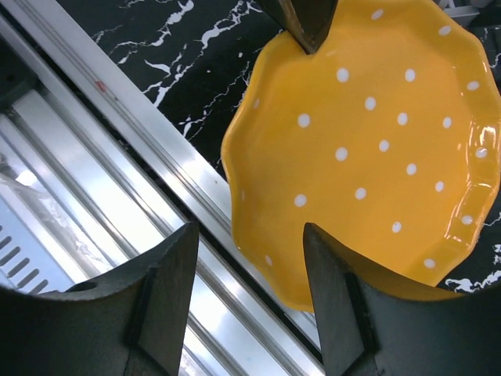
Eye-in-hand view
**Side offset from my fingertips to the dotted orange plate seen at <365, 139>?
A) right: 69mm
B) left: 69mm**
A

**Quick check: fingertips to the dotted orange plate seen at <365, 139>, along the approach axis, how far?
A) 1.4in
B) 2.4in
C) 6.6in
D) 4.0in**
B

